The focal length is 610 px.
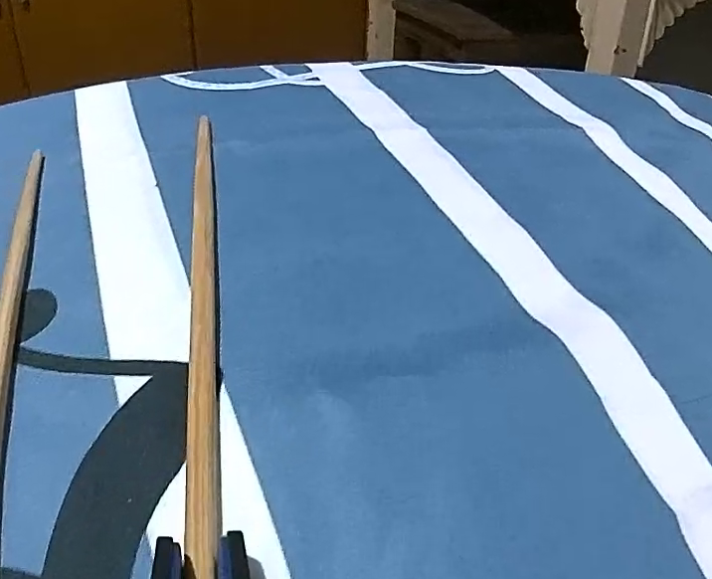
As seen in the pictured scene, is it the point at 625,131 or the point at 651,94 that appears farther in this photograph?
the point at 651,94

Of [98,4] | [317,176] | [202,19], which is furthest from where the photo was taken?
[202,19]

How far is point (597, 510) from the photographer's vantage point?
0.143m

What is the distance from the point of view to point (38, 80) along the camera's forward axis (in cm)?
117.2

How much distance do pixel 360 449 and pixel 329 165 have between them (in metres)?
0.141

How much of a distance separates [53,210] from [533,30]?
1135 mm

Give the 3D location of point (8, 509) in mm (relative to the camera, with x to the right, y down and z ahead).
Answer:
(-80, 50, 120)

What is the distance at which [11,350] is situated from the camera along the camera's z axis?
0.156 m

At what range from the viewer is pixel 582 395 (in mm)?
174

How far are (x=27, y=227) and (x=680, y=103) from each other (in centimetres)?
46.5

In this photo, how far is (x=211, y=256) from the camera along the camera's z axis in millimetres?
197

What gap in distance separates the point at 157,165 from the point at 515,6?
1296mm

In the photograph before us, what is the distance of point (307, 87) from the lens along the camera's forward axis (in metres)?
0.320

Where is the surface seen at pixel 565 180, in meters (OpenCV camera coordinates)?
(0.101, -0.054, 0.279)

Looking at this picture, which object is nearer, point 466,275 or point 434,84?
point 466,275

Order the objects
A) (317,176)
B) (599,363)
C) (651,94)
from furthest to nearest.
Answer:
(651,94) > (317,176) > (599,363)

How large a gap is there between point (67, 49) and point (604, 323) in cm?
129.4

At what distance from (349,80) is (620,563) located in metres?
0.280

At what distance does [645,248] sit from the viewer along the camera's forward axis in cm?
24.5

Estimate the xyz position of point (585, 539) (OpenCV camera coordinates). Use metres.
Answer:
(0.060, 0.058, 0.137)

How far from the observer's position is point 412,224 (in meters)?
0.228

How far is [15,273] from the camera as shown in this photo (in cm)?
18.1

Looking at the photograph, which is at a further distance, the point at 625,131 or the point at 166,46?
the point at 166,46
